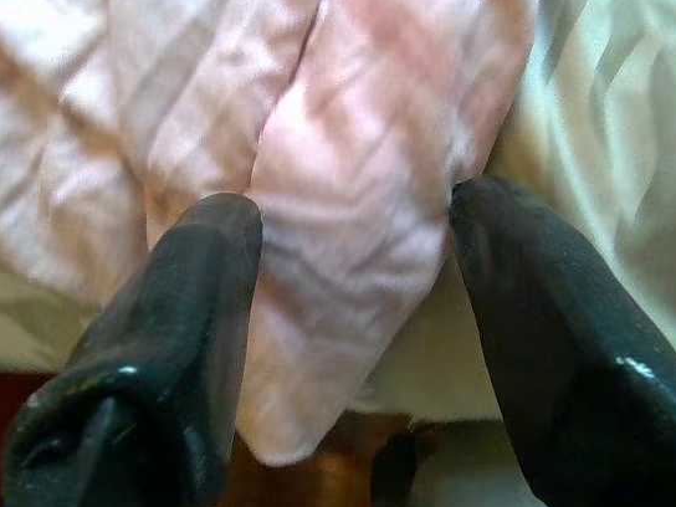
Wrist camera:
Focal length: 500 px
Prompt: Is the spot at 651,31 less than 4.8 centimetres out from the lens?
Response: no

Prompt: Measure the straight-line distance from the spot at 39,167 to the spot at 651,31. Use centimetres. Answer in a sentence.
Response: The spot at 39,167 and the spot at 651,31 sit about 14.2 centimetres from each other.

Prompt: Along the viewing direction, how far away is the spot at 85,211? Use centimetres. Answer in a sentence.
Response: In this image, the depth of the spot at 85,211 is roughly 12.0 centimetres.

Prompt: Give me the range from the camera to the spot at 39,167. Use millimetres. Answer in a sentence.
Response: The spot at 39,167 sits 124 millimetres from the camera.

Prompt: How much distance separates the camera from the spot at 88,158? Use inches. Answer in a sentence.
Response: From the lens, the spot at 88,158 is about 4.7 inches away.

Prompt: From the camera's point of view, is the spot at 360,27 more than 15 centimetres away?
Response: no

